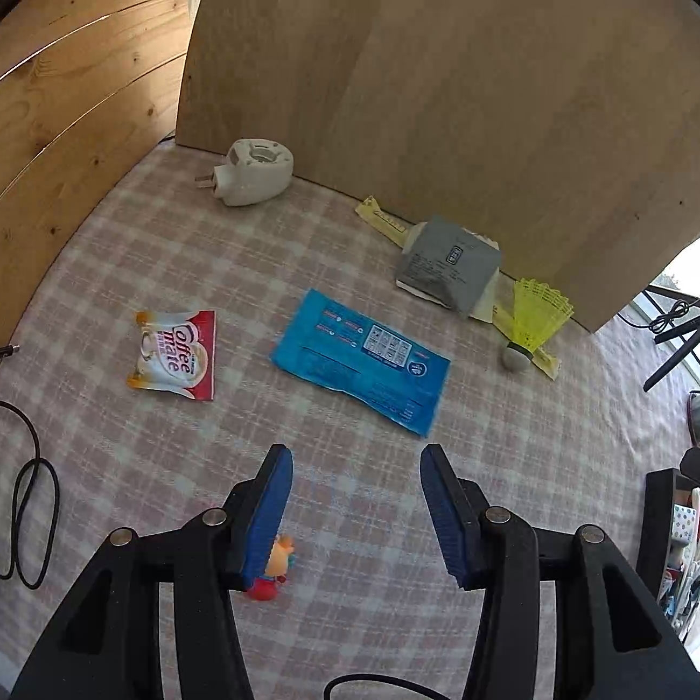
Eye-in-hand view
Going by the photo, to move the worktop located at <159, 226> to where the blue flat packet located at <364, 359> is, would you go right or left?
Options: left | right
right
State whether the white plug-in gadget located at <254, 171> lies to the right or left of the yellow shuttlecock located at <533, 323> as seen in the image.
Options: left | right
left
Moving the wooden board located at <471, 108> horizontally to reach the white plug-in gadget located at <254, 171>: right or left?
Options: left | right
left
Relative to the Coffee mate sachet located at <176, 356>, where is the grey pouch located at <447, 264> along the camera's left/right, up/down and forward/back axes?
Options: 19.4 centimetres to the left, 7.9 centimetres down, 7.1 centimetres forward | 19.4 centimetres to the left, 7.9 centimetres up, 7.1 centimetres forward | 19.4 centimetres to the right, 7.9 centimetres down, 7.1 centimetres forward | 19.4 centimetres to the right, 7.9 centimetres up, 7.1 centimetres forward
19.4 centimetres to the right, 7.9 centimetres up, 7.1 centimetres forward
